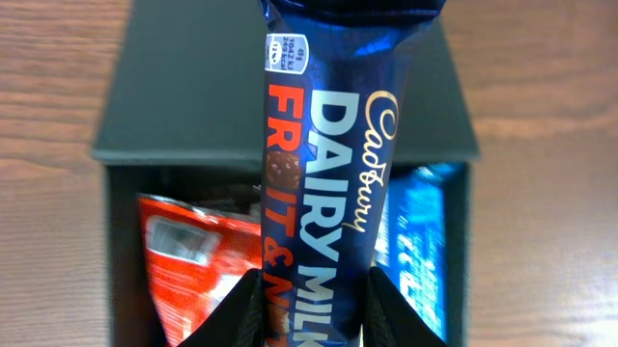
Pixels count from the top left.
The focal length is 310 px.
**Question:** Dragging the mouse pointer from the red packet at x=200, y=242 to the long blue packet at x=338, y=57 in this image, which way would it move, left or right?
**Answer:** Right

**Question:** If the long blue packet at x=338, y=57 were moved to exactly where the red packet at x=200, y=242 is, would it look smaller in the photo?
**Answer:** Yes

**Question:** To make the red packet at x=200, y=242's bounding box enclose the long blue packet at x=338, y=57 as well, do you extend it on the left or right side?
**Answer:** Right

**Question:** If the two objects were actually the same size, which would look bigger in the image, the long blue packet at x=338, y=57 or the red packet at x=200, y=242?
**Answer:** The long blue packet

